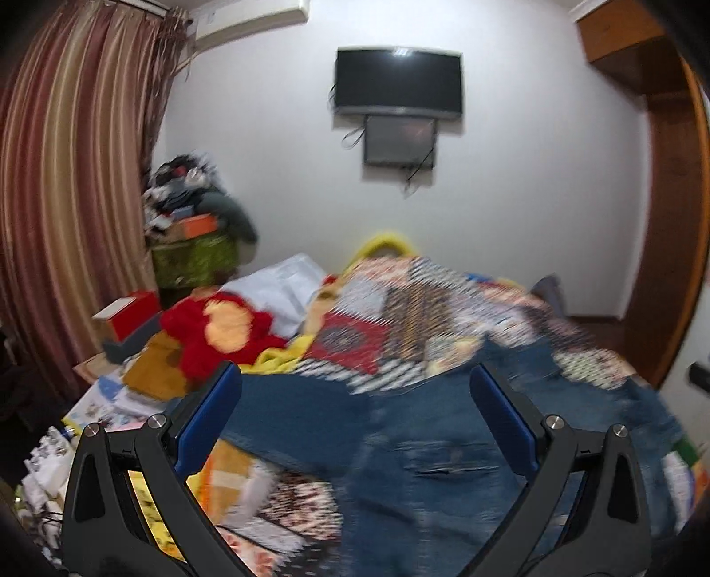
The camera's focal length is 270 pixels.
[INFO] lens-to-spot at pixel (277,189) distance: 1.59 m
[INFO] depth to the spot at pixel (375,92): 1.25 m
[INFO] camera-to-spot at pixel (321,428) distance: 0.36 m
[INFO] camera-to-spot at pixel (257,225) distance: 1.69 m
